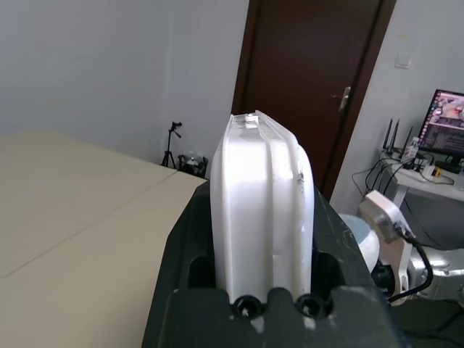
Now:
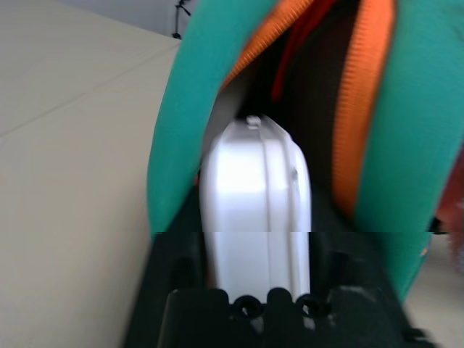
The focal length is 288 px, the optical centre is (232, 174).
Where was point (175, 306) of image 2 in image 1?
on the gripper
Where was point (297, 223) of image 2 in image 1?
moved
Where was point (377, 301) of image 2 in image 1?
on the gripper
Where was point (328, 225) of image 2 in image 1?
on the gripper
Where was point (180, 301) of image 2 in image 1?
on the gripper
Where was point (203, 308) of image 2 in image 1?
on the gripper
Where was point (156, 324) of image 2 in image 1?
on the gripper
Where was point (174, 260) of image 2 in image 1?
on the gripper
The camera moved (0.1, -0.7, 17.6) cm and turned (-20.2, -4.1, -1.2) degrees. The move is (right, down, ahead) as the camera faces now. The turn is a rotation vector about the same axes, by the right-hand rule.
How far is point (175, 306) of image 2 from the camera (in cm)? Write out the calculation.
In image 1: it moves with the camera, so can't triangulate
Estimated depth ≈ 6.3 cm
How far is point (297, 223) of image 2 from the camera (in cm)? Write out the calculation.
In image 1: it moved, so can't triangulate
Estimated depth ≈ 8.4 cm
